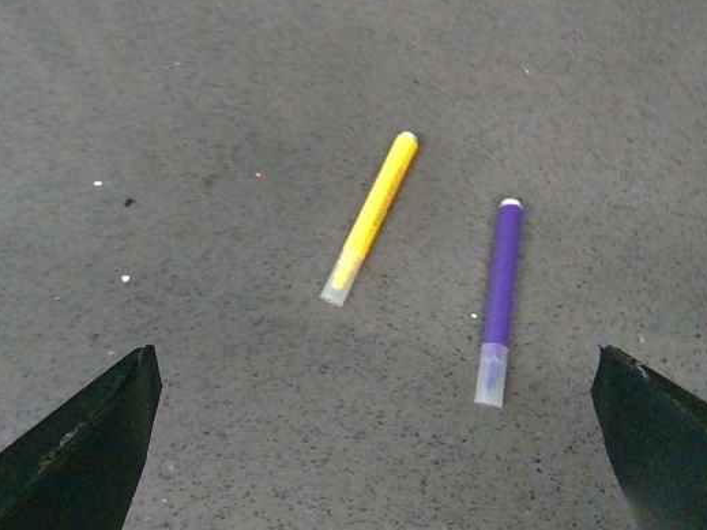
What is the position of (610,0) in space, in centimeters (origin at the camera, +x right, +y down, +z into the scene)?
(19.7, -20.3, 42.2)

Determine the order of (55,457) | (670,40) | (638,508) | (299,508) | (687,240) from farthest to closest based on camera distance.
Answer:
(670,40) → (687,240) → (299,508) → (638,508) → (55,457)

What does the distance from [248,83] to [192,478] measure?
11.53 inches

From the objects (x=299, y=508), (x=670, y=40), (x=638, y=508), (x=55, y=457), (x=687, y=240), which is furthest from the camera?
(x=670, y=40)

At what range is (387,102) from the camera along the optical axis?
407 mm

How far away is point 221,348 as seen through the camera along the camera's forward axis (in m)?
0.35

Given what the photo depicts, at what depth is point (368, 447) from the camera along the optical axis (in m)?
0.32

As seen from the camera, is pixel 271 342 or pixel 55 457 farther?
pixel 271 342

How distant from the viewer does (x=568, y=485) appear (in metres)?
0.30

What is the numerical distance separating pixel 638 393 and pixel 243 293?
0.30 m

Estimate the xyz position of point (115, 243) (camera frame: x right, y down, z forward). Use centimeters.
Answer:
(-17.4, -1.6, 38.6)

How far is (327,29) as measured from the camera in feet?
1.44

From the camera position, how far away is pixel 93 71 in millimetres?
450

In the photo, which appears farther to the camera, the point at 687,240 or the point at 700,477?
the point at 687,240

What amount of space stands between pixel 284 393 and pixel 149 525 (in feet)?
0.36

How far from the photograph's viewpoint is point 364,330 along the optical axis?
13.64 inches

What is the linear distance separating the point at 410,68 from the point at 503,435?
270mm

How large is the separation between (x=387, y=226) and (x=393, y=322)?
6.6 cm

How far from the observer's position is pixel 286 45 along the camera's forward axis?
0.44 m

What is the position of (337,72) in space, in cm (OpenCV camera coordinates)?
(-1.3, -15.0, 42.2)

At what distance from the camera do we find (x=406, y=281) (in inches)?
14.02

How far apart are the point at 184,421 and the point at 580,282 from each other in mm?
262
